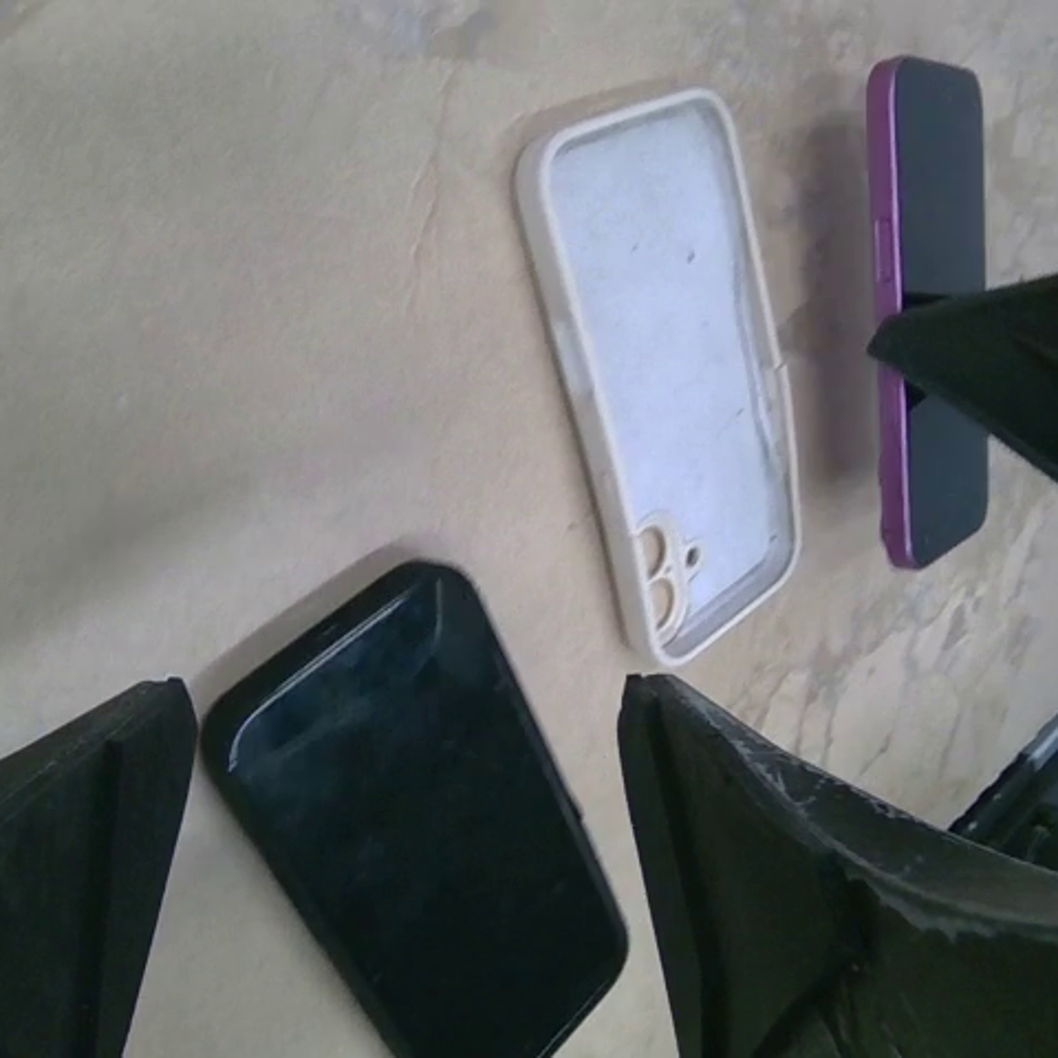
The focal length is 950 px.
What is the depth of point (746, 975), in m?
0.095
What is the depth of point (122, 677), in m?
0.192
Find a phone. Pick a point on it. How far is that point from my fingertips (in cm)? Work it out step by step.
Where the fingertips would meet: at (409, 698), depth: about 14.8 cm
Phone: at (378, 754), depth: about 21.9 cm
Forward = object depth - fingertip depth = 21.9 - 14.8 = 7.1 cm
Right of the fingertips: about -1.1 cm
Down from the fingertips: about 2.5 cm
Distance = sqrt(forward^2 + right^2 + down^2) = sqrt(7.1^2 + (-1.1)^2 + 2.5^2) = 7.6 cm
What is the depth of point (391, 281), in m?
0.215
